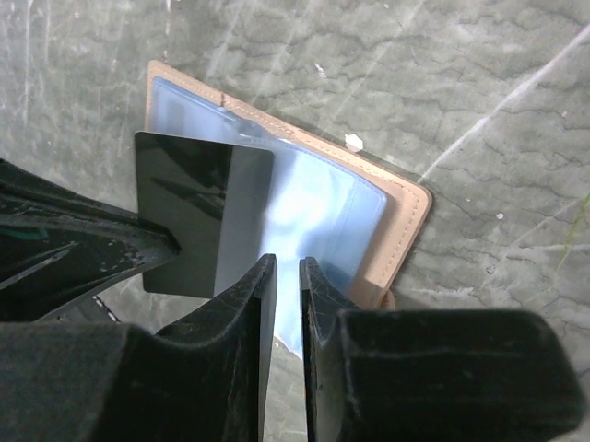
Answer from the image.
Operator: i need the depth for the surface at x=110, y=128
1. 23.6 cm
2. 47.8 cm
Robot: 1
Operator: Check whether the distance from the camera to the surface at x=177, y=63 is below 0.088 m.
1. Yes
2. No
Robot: 2
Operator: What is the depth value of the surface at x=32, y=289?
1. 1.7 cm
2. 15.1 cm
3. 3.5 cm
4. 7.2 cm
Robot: 2
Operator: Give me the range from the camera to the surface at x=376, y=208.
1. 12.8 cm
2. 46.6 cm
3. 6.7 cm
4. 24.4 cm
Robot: 1
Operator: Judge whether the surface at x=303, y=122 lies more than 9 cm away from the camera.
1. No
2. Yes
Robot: 2
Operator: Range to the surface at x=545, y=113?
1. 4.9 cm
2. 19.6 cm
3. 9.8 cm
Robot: 3
